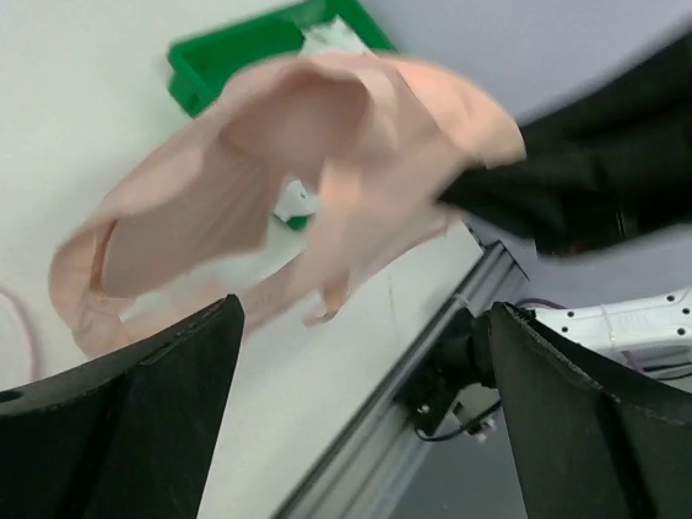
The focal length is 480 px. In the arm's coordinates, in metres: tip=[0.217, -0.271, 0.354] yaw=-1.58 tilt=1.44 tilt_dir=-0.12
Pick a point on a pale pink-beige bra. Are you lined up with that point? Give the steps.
Pale pink-beige bra: at (376, 133)
Spot straight below the gripper: (104, 436)
Error right in the picture ≈ -0.003 m
Error up in the picture ≈ 0.066 m
Picture right, in the arm's axes = (cos(yaw), sin(yaw)) = (cos(-1.58), sin(-1.58)) = (-0.009, -1.000)
Picture up, in the arm's axes = (-sin(yaw), cos(yaw)) = (1.000, -0.009)
Move = error right × picture right + error up × picture up = -0.003 × (-0.009, -1.000) + 0.066 × (1.000, -0.009) = (0.066, 0.002) m
Goal = tip + move = (0.217, -0.271) + (0.066, 0.002) = (0.283, -0.269) m
Distance to move = √(0.066² + 0.002²) = 0.066 m
Lined up (within 0.02 m)? 0.066 ≥ 0.02, so no
